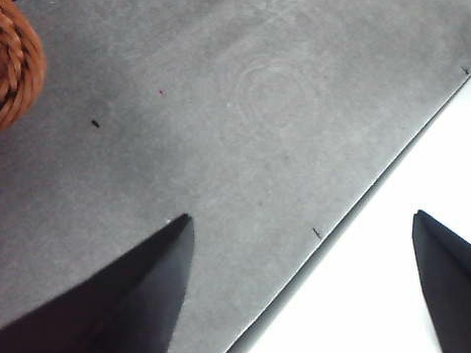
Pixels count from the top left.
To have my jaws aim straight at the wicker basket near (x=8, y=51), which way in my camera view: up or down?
Up, in the camera frame.
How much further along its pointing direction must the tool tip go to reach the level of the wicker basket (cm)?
Still 9.9 cm.
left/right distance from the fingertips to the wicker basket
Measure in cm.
Approximately 13.4 cm to the left.
